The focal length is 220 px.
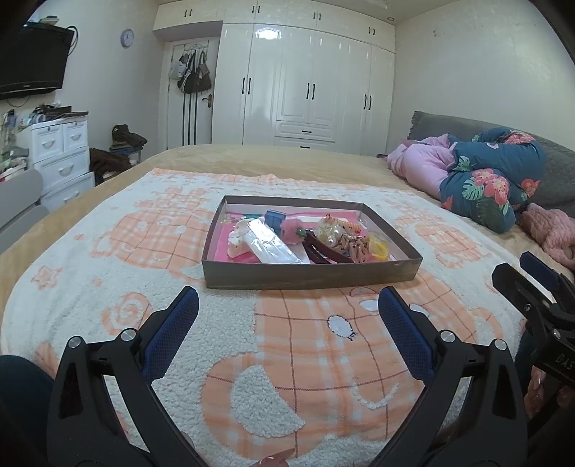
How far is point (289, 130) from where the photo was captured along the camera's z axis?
2595mm

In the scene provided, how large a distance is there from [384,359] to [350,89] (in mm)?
3061

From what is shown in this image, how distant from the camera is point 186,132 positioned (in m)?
2.856

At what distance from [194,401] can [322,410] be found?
0.099m

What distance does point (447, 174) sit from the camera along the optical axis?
77.0 cm

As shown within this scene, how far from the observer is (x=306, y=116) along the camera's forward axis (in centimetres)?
253.5

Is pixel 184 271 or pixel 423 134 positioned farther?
pixel 423 134

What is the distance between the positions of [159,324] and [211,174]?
70.1cm

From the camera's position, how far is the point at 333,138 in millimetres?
2700

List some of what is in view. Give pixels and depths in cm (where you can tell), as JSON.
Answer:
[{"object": "dark red hair clip", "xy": [323, 251], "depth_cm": 30.5}, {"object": "shallow brown box", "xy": [308, 278], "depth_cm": 25.5}, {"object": "clear packet", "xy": [271, 244]}]

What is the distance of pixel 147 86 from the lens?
6.845 feet

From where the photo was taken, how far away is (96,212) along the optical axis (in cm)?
35.5

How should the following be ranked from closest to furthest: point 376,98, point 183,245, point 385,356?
point 385,356 < point 183,245 < point 376,98

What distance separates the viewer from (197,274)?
263 mm

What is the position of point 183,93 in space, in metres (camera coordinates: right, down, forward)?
(-1.532, -2.009, 2.569)

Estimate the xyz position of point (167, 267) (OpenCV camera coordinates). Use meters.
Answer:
(-0.159, 0.051, 0.262)

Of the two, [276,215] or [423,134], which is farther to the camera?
[423,134]

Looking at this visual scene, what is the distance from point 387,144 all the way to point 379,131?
0.226 m
